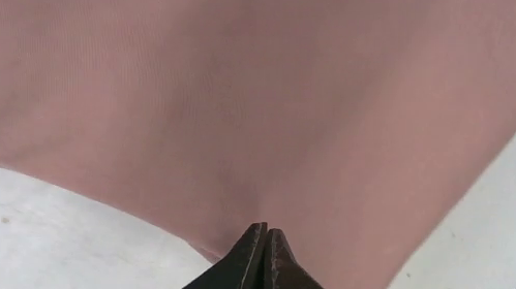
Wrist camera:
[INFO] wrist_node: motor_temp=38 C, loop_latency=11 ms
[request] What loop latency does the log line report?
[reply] The log line reports a loop latency of 11 ms.
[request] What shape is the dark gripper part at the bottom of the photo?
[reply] Pointed, narrowing toward the top
[request] At what distance from the camera does the pink cloth at column 262, row 71 appear? In centimetres, please. Round it. Just the number.
[reply] 17
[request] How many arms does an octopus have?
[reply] An octopus has eight arms.
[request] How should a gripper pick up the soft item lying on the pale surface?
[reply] Pinch it gently by an edge or corner and lift slowly so it doesn't slip or bunch up.
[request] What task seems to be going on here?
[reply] Probably handling or folding a cloth
